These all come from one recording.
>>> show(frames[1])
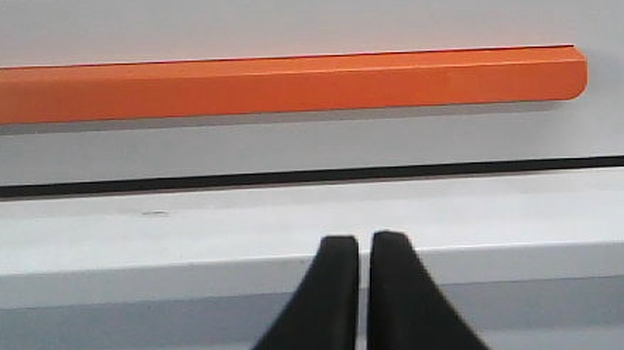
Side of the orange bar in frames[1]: right.
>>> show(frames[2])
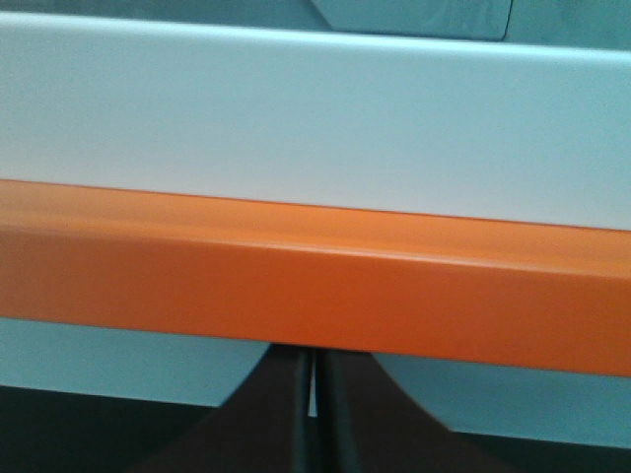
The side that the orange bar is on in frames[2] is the right.
